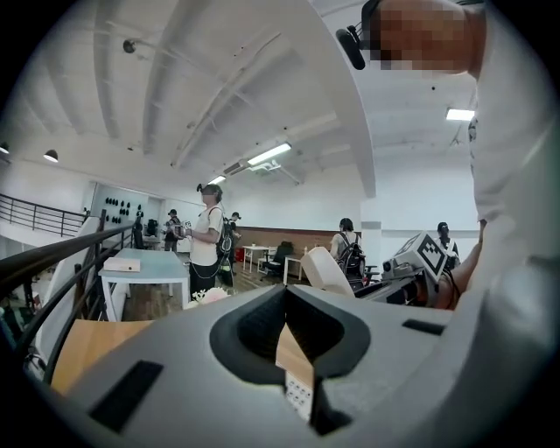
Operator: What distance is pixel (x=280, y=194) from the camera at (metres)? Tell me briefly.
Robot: Somewhere near 4.28 m.
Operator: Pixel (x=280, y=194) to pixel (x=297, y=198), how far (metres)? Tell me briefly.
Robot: Roughly 0.67 m in a straight line.
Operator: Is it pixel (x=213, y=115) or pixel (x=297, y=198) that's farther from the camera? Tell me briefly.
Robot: The more distant is pixel (x=297, y=198).
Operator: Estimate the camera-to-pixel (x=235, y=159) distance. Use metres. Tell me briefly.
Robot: Somewhere near 3.88 m.
